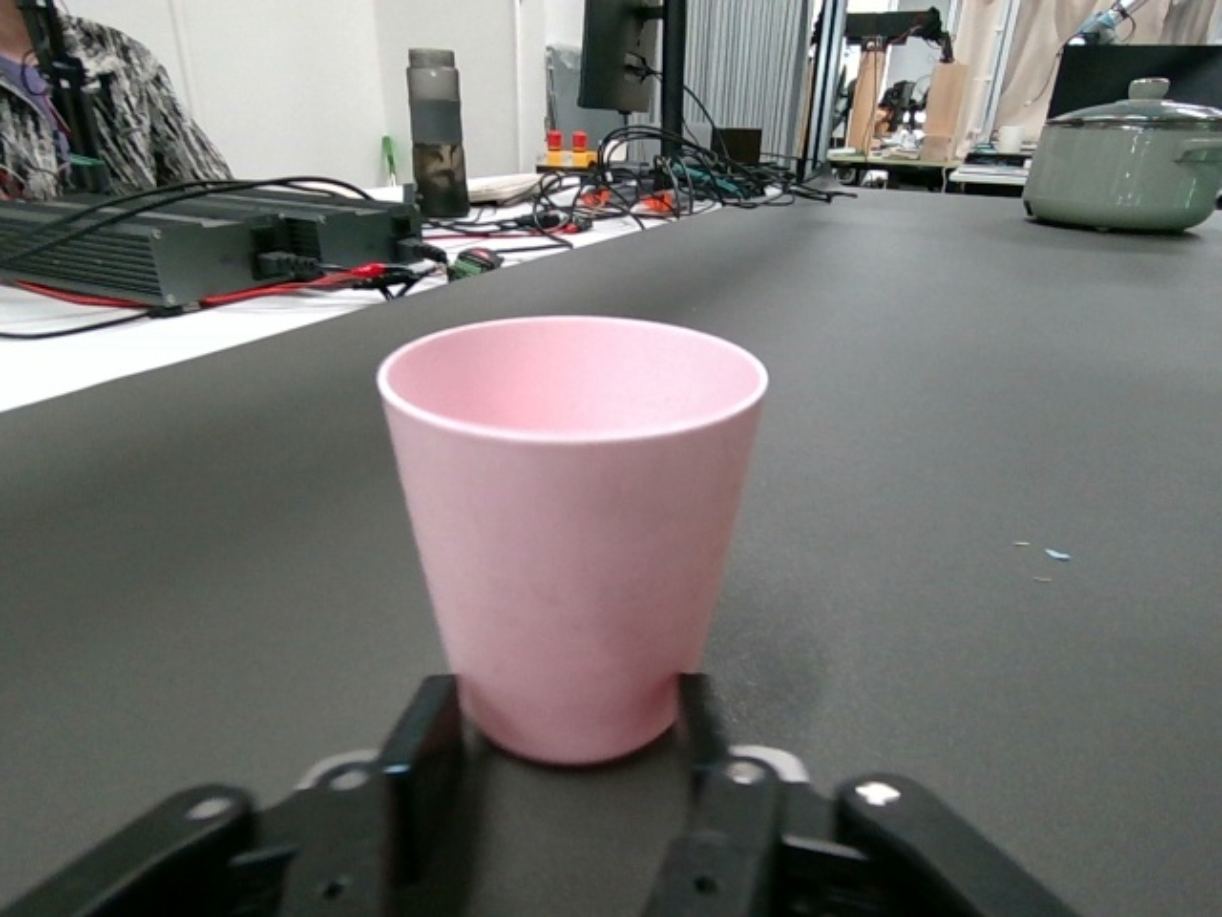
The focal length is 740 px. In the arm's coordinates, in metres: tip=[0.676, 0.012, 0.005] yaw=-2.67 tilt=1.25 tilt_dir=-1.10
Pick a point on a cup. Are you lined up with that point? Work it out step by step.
Cup: pixel (575, 447)
Where the gripper would land if lowered vertically: (570, 746)
Gap right in the picture ~ 0.003 m
Gap up in the picture ~ -0.021 m, after correcting for the viewing angle (in raw pixels, the point is above the landing spot)
Picture right, in the arm's axes = (cos(yaw), sin(yaw)) = (cos(-2.67), sin(-2.67)) = (-0.891, -0.454)
Picture up, in the arm's axes = (-sin(yaw), cos(yaw)) = (0.454, -0.891)
Move = gap right * picture right + gap up * picture up = 0.003 * (-0.891, -0.454) + (-0.021) * (0.454, -0.891) = (-0.012, 0.017) m
Target = tip + move = (0.676, 0.012) + (-0.012, 0.017) = (0.664, 0.029) m
Distance to move = sqrt((-0.012)**2 + 0.017**2) = 0.021 m
Lined up (within 0.02 m)? 0.021 >= 0.02, so no
